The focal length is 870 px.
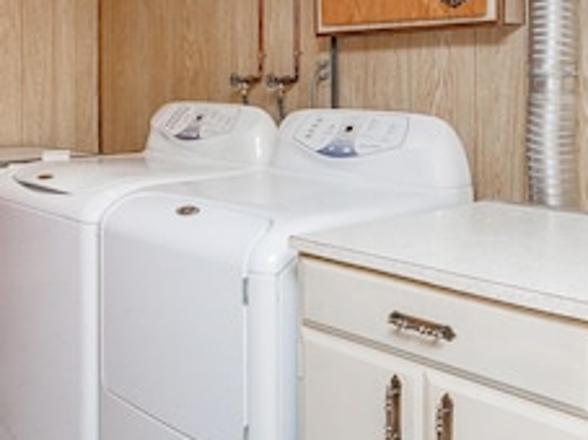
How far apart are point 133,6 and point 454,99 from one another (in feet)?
6.16

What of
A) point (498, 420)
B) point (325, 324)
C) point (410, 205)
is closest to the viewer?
point (498, 420)

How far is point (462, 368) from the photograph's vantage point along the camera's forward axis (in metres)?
1.50

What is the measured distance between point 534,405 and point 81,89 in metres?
3.17

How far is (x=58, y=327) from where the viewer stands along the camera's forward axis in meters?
2.52

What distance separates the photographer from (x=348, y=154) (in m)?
2.54

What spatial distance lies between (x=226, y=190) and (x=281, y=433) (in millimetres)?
741

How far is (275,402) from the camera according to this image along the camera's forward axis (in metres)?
1.87

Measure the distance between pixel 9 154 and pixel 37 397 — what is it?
1203 mm

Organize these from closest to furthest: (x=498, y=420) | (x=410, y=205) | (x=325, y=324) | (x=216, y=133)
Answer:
(x=498, y=420) → (x=325, y=324) → (x=410, y=205) → (x=216, y=133)

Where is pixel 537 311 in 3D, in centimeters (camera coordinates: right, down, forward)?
(38, 14, 137)

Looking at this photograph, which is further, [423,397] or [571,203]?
[571,203]

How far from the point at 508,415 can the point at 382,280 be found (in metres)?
0.34

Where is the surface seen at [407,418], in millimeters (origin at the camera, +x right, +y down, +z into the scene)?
(205, 357, 1600)

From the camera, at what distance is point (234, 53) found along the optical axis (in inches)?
134

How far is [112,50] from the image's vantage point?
13.3ft

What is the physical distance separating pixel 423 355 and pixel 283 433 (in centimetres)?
47

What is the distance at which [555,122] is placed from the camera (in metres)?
2.24

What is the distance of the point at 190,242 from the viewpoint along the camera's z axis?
2022 millimetres

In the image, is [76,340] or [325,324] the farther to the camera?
[76,340]

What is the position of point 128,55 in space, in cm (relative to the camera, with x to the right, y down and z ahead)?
(-77, -76, 397)

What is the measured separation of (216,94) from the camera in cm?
350

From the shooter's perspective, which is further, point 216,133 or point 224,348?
point 216,133
